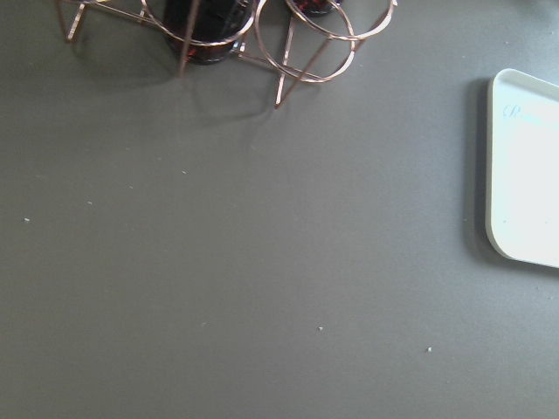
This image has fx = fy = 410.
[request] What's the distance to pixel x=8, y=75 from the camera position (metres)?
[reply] 0.303 m
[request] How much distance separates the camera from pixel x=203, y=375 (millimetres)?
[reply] 311 mm
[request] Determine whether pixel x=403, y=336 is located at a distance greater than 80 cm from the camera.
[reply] no
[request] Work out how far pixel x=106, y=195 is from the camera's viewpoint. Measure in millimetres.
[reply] 311 mm
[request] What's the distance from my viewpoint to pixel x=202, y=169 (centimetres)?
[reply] 34.0 cm
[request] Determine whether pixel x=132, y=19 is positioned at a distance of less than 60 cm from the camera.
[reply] yes
